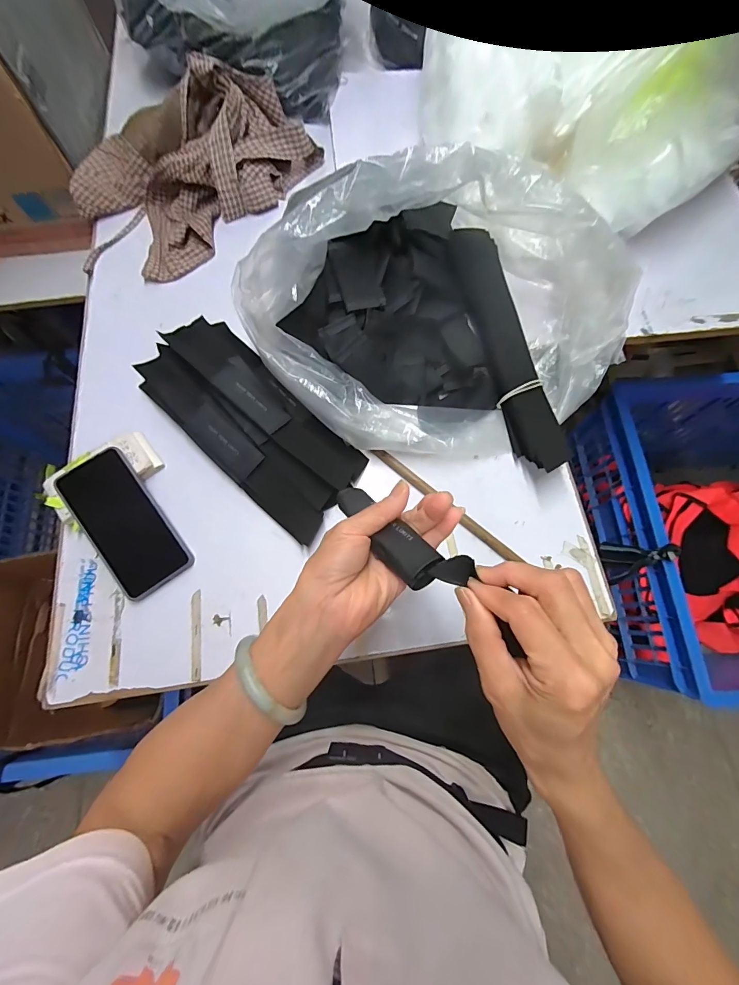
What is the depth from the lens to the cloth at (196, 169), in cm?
59.1
